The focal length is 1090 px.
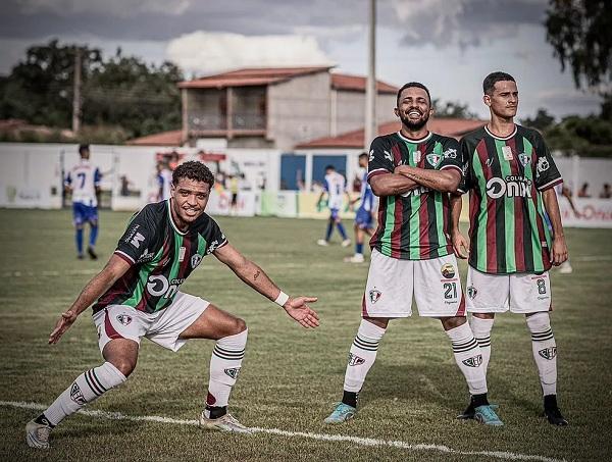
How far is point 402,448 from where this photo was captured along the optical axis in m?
6.93

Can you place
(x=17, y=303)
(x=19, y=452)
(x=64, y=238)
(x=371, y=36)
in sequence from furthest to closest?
1. (x=371, y=36)
2. (x=64, y=238)
3. (x=17, y=303)
4. (x=19, y=452)

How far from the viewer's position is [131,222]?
692 centimetres

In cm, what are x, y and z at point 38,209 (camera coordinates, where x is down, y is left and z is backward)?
(-93, 1166, -4725)

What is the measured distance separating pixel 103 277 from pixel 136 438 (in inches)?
45.8

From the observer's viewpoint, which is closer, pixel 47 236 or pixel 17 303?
pixel 17 303

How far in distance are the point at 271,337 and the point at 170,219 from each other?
17.4ft

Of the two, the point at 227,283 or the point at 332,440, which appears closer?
the point at 332,440

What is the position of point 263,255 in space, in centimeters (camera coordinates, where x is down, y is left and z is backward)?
(55, 95, -2428)

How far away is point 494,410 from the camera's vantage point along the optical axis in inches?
319

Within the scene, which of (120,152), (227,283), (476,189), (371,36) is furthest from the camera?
(120,152)

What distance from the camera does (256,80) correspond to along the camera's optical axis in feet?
226

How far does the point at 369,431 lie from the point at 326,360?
10.5 ft

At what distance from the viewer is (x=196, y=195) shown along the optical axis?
6.92 m

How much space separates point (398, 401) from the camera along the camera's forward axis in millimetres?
8523

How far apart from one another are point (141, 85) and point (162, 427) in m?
73.5

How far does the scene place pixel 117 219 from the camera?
40188mm

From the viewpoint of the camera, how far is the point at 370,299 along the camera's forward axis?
303 inches

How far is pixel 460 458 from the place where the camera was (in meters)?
6.66

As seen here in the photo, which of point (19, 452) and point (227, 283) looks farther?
point (227, 283)

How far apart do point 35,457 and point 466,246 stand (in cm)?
338

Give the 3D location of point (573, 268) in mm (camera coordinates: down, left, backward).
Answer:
(783, -5554, -22516)

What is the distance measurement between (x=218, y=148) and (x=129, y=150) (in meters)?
4.87
